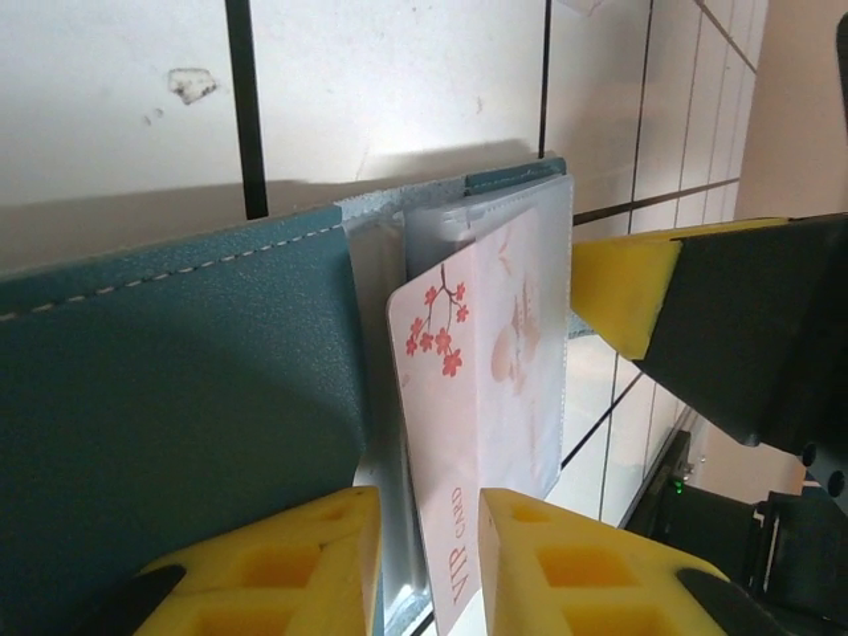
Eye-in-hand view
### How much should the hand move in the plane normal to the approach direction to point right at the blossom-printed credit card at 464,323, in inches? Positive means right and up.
[0.3, 1.1]

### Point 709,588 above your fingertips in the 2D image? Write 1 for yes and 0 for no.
0

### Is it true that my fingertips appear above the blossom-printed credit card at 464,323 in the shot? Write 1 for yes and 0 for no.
0

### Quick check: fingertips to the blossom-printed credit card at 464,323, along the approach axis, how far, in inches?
0.8

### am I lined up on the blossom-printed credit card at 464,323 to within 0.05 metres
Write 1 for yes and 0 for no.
1

